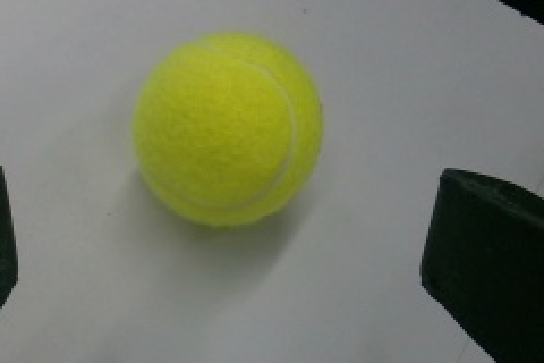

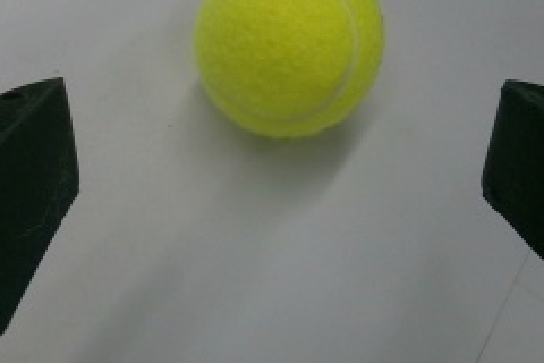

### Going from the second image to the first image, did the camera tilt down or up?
Up

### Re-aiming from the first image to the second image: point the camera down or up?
Down

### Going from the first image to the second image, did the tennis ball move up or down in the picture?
Up

